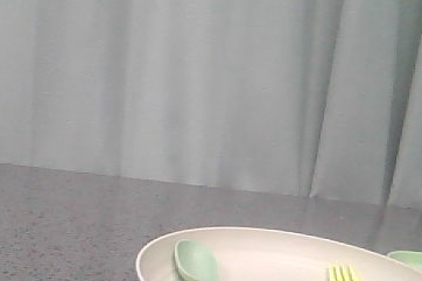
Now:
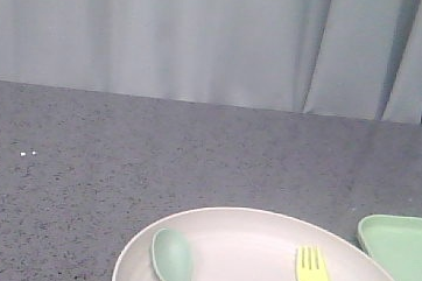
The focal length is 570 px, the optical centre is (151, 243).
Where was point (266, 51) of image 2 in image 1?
[270, 137]
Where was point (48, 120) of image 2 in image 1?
[61, 189]
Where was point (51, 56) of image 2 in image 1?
[66, 141]
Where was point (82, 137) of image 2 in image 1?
[95, 199]
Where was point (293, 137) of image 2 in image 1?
[303, 210]
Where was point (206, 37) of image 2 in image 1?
[214, 124]
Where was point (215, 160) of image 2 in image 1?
[229, 219]
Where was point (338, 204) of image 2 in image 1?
hidden
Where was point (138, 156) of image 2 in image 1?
[151, 213]
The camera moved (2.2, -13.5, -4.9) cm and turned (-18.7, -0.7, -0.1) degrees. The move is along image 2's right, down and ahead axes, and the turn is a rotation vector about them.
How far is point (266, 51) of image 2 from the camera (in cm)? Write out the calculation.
Same point in image 1: (270, 137)
Lens distortion: small
Without the rotation = (270, 137) rotated by (18.7, 0.7, 0.1) degrees = (293, -76)
Shift in y = -76 - 51 = -127 px
Pixels from centre = -76 - 243 = -319 px
Depth = (focal length · move down - pixels from centre · move ahead) / shift = (570 · (-13.5) - (-319) · (-4.9)) / (-127) = (-7695 - 1563.1) / (-127) = -9258.1 / (-127) = 72.9 cm
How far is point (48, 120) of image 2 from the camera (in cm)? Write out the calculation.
Same point in image 1: (61, 189)
Lens distortion: small
Without the rotation = (61, 189) rotated by (18.7, 0.7, 0.1) degrees = (61, -12)
Shift in y = -12 - 120 = -132 px
Pixels from centre = -12 - 243 = -255 px
Depth = (focal length · move down - pixels from centre · move ahead) / shift = (570 · (-13.5) - (-255) · (-4.9)) / (-132) = (-7695 - 1249.5) / (-132) = -8944.5 / (-132) = 67.8 cm
